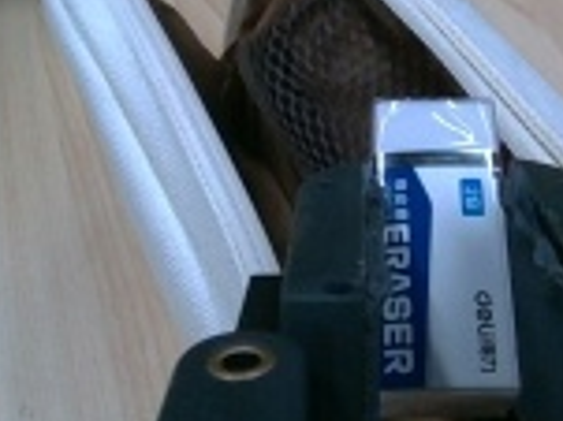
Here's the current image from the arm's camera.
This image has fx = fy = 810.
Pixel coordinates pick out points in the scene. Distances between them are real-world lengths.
The estimated distance from pixel (542,158) to pixel (192,270) is 63 millimetres.
Seen from the camera, pixel (39,348) lies at a depth of 233 millimetres.
Measured from the camera, pixel (542,158) is 139 millimetres away.
Comparing how far pixel (31,83) and pixel (165,173) are from the camera, the nearer is pixel (165,173).
The depth of pixel (65,191) is 261 millimetres.
From the viewpoint of this photo, pixel (341,95) is 193 millimetres away.
Relative to the camera, pixel (192,270) sits at a depth of 134 millimetres.
A string stretched from pixel (65,191) to pixel (31,83) would measure 48 millimetres.
